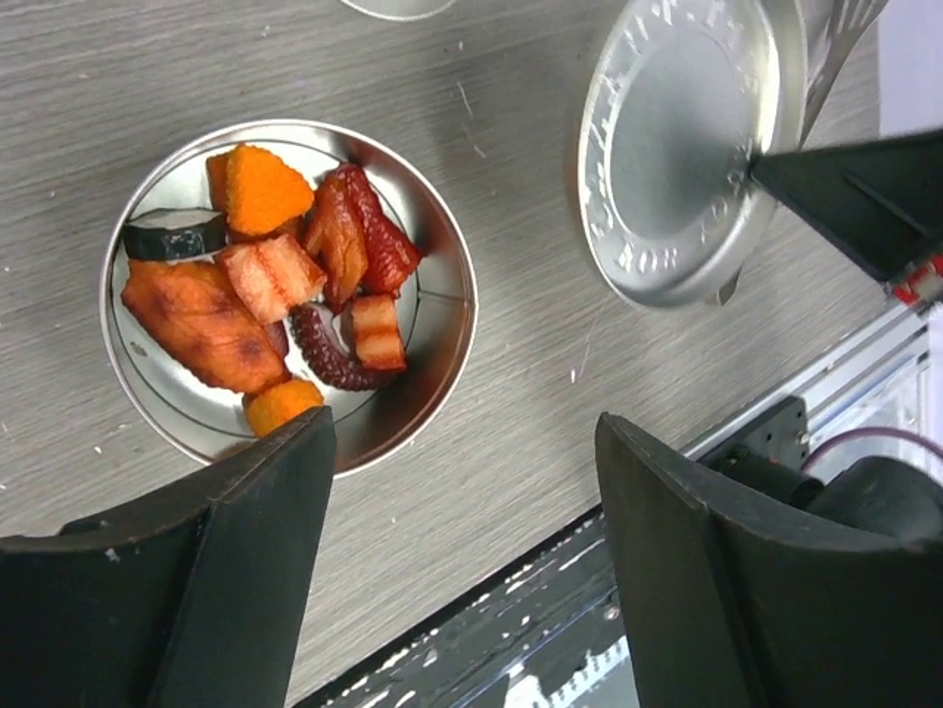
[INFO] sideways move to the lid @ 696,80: right: 93 millimeters
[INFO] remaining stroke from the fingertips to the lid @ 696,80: 154 millimeters
